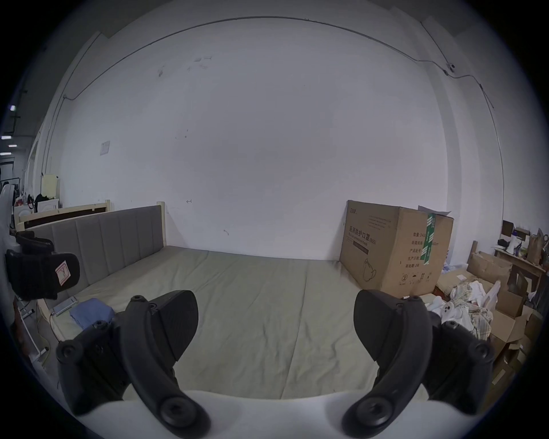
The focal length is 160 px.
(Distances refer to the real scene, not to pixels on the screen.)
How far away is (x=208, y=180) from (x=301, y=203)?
736 mm

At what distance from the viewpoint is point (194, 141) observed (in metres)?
1.113

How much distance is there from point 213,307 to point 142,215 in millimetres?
857

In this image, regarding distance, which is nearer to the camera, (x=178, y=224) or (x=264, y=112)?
(x=264, y=112)

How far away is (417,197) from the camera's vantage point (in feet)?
3.781

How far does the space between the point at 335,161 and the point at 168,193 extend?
54.21 inches

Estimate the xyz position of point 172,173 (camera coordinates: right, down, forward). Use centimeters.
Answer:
(-85.2, -38.8, 115.3)

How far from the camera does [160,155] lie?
1.125 m

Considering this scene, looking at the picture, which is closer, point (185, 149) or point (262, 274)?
point (262, 274)

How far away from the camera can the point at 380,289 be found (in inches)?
25.56

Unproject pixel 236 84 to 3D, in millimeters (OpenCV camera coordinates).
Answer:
(-322, -1146, 1032)

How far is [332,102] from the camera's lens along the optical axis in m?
1.048

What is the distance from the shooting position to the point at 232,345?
1.342 ft

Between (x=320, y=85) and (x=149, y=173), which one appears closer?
(x=320, y=85)

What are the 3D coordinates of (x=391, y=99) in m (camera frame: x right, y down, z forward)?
(1.129, -1.166, 0.996)

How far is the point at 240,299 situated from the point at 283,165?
921mm

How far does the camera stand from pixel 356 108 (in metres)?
1.046

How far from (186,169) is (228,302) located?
105.6 centimetres

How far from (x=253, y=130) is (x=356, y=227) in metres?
1.021

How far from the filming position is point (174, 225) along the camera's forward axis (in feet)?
3.996

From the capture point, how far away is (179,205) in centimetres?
119.5
